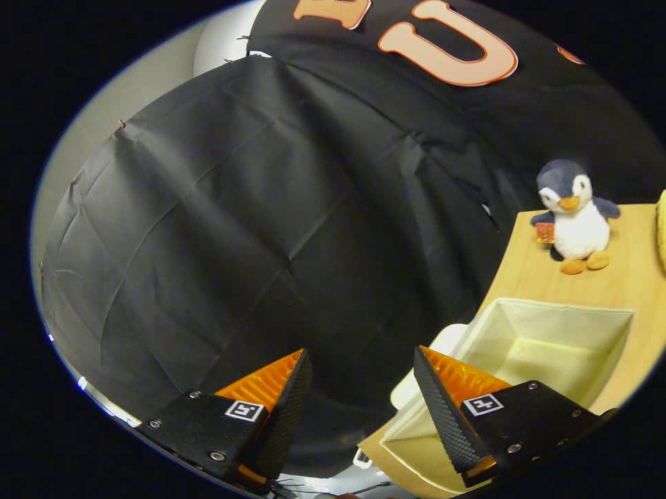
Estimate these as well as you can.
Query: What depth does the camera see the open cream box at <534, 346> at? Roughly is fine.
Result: About 0.20 m
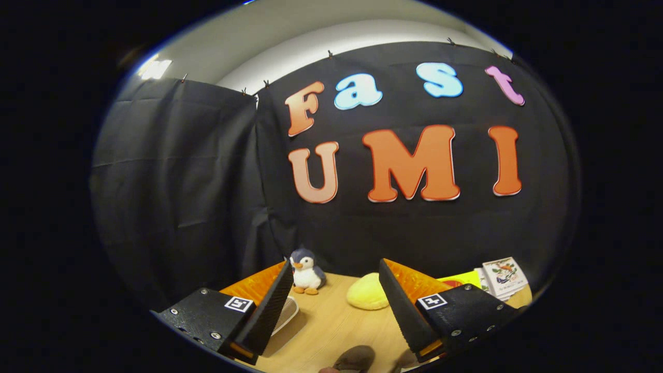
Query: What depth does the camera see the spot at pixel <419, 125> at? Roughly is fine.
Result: About 0.52 m
